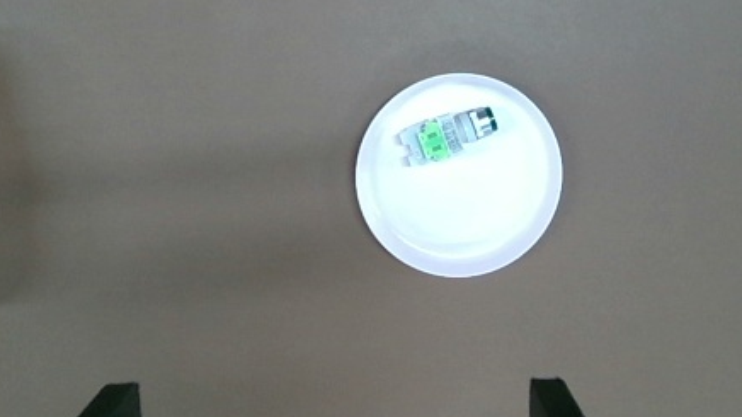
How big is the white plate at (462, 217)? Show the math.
Physical size ≈ 18.5 cm
Edge pixels: (386, 248), (531, 102)
Apparent size = √((531 - 386)² + (248 - 102)²) = 206 px
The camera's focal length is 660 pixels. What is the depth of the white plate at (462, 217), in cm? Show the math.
Depth = focal length · physical size / apparent size = 660 · 18.5 / 206 = 59.3 cm
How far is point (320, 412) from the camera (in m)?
0.634
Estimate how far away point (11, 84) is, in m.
0.595
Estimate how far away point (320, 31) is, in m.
0.590
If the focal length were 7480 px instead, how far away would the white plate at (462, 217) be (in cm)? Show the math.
Depth = focal length · physical size / apparent size = 7480 · 18.5 / 206 = 671.7 cm
